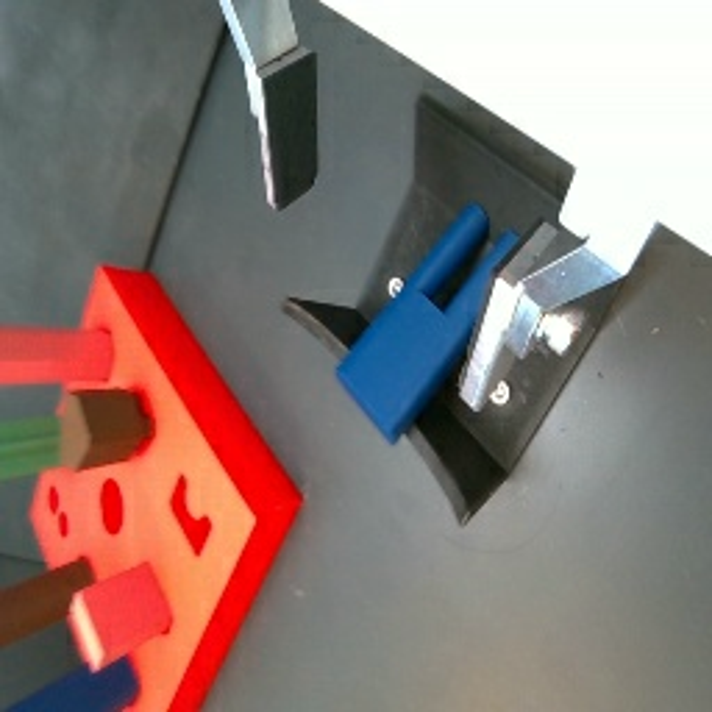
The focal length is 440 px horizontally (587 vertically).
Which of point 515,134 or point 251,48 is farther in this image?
point 515,134

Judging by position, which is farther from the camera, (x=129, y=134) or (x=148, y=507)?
(x=129, y=134)

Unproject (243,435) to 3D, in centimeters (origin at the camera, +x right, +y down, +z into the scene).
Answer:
(-7.8, 4.3, 32.6)

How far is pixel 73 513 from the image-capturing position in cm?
39.4

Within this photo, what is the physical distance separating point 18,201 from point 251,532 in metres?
0.30

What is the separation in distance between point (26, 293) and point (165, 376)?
187 millimetres

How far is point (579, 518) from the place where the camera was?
0.22 m

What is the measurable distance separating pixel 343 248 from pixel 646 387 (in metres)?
0.18

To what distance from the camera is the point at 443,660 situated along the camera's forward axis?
0.26 metres

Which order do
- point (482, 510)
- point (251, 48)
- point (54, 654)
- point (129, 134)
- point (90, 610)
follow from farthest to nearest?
point (54, 654), point (129, 134), point (90, 610), point (482, 510), point (251, 48)

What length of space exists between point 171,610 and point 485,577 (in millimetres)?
225

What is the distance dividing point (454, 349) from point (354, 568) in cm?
14.8

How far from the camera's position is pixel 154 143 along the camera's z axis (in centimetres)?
37.0

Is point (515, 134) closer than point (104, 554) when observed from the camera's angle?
Yes

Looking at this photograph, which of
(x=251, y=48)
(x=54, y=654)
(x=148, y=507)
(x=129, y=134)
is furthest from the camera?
(x=54, y=654)

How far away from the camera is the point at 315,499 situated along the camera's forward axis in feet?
1.01

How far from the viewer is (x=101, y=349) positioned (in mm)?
349

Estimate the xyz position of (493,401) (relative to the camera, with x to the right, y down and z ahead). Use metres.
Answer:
(0.078, 0.017, 0.232)

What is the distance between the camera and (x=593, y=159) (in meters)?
0.07

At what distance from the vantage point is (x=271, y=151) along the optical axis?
15.4 cm

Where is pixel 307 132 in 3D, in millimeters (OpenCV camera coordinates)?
(-15, -62, 159)

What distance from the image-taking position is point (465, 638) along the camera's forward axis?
0.826ft

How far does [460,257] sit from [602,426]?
9.5 cm
